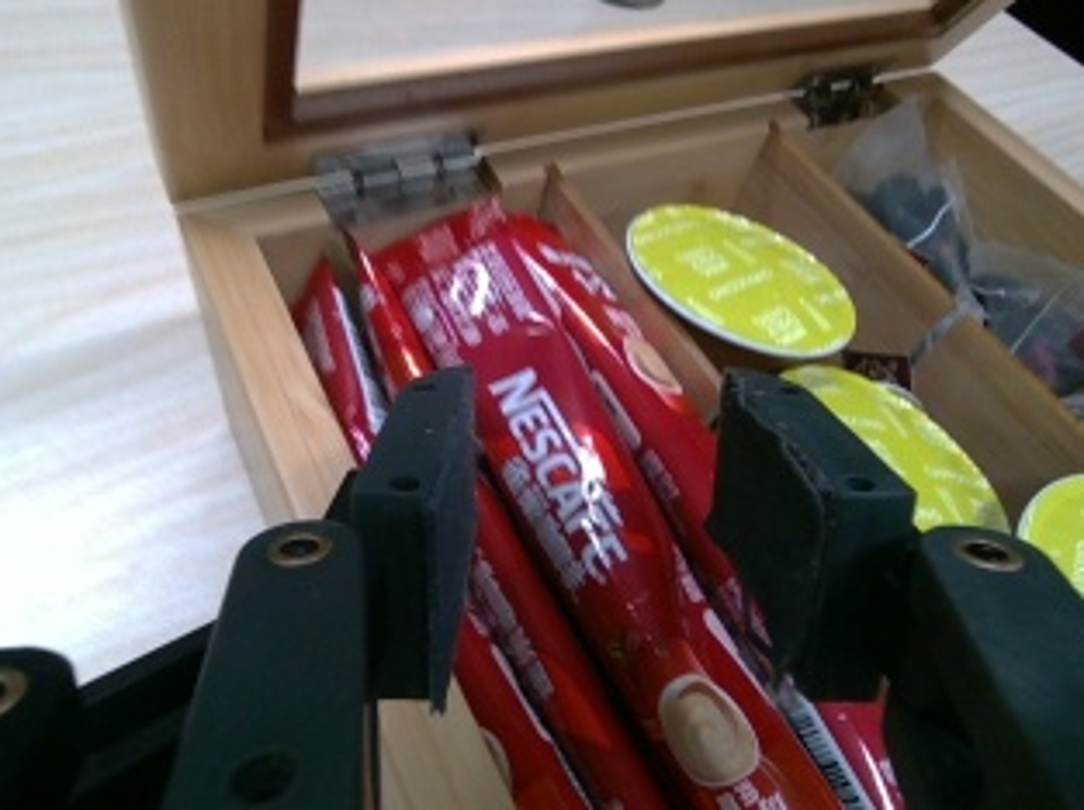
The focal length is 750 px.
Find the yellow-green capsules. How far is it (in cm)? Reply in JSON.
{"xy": [739, 278], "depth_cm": 16.0}
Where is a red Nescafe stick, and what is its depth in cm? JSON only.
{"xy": [583, 514], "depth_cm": 11.5}
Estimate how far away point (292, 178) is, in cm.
15.2
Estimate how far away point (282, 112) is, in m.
0.131
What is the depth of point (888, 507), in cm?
7.1
